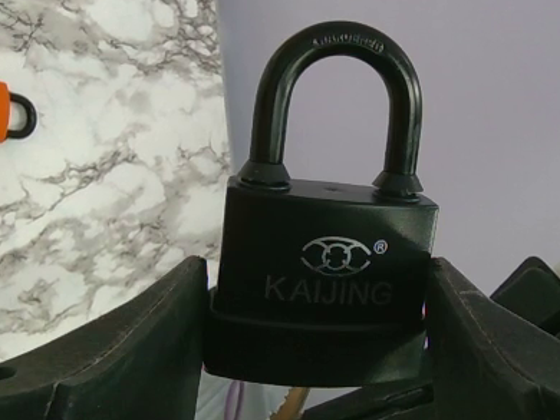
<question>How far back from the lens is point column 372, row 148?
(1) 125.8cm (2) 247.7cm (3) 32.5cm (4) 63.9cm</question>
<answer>(4) 63.9cm</answer>
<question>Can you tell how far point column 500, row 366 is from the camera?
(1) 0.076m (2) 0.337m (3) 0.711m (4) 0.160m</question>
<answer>(1) 0.076m</answer>
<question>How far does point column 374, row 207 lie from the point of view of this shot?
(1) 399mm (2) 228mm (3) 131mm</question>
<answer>(3) 131mm</answer>
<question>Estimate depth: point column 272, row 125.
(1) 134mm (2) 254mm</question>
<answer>(1) 134mm</answer>
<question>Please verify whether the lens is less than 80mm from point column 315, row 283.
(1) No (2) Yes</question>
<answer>(1) No</answer>
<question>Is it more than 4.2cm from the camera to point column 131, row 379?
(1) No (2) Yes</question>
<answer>(2) Yes</answer>
